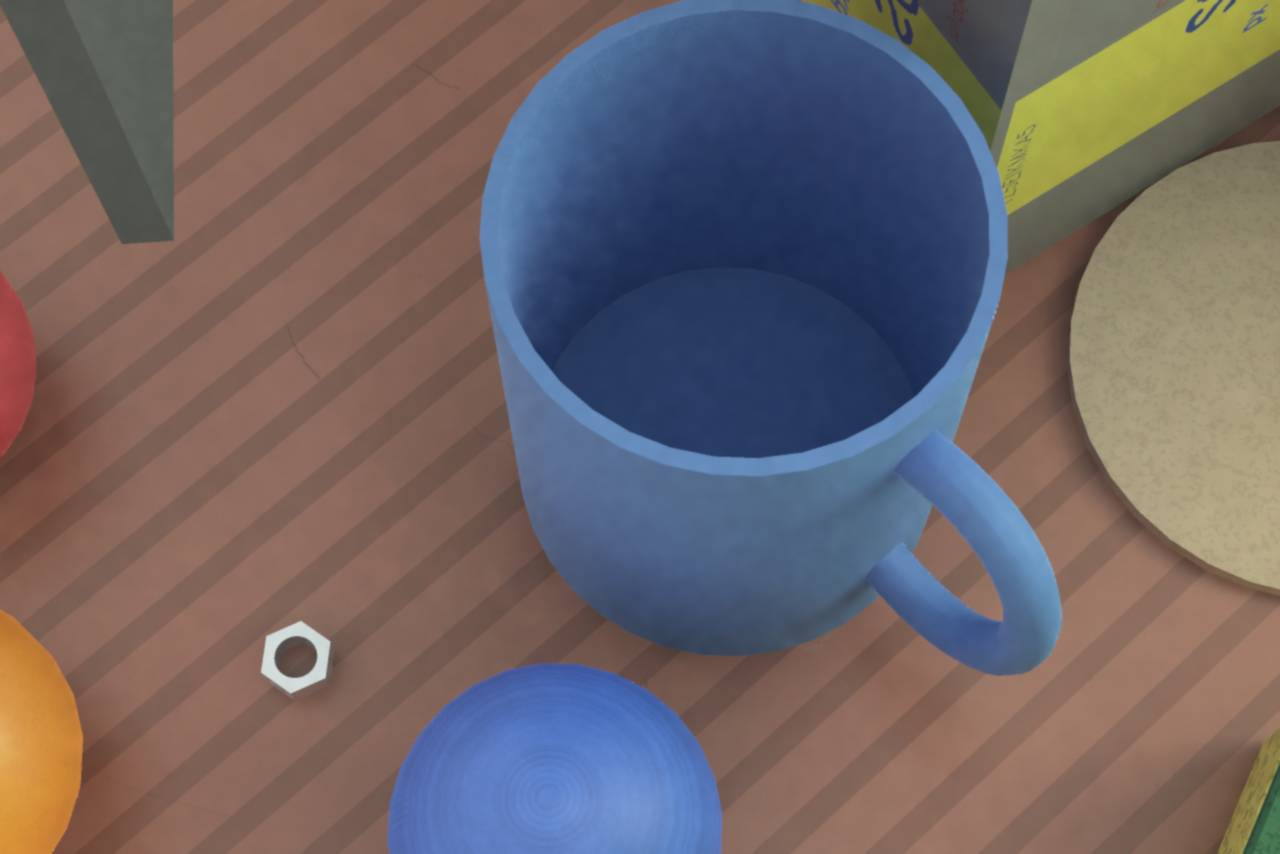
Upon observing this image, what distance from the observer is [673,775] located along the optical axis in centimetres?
42.7

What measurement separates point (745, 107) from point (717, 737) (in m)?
0.126

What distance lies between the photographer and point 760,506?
15.64 inches

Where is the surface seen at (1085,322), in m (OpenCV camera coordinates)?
(0.093, -0.022, 0.507)

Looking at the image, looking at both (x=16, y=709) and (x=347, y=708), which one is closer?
(x=16, y=709)

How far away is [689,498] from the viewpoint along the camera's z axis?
15.61 inches

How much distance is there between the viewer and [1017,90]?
0.422m

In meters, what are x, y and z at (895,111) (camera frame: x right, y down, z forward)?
(0.044, -0.055, 0.422)

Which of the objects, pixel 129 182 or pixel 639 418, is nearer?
pixel 129 182

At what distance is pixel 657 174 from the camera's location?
46.4 centimetres

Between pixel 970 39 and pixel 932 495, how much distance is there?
0.269ft

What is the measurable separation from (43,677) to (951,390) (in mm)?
176

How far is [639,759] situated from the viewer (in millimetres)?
424

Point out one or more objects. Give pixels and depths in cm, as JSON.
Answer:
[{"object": "mug", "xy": [755, 319], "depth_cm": 50.8}]

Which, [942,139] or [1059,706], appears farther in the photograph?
[1059,706]

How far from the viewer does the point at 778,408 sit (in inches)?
19.73

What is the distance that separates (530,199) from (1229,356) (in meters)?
0.163

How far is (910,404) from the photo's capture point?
1.268ft
